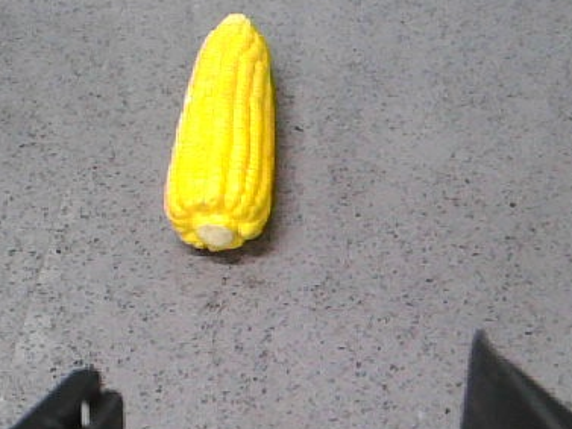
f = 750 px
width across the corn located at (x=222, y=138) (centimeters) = 5.1
